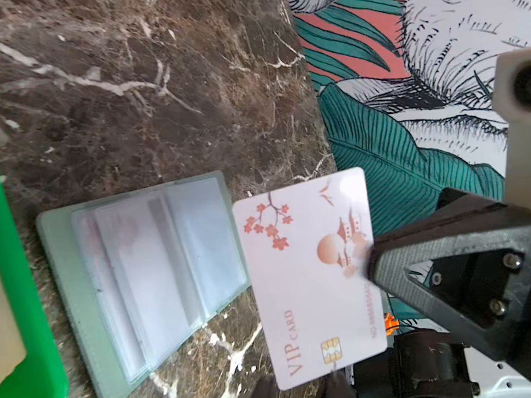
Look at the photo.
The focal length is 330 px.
wondering how long the pink VIP credit card at (303, 225) is
Give it in millimeters. No need to be exact. Digits only.
80

Before I pick it up, is the pink VIP credit card at (303, 225) wider than 60 mm?
No.

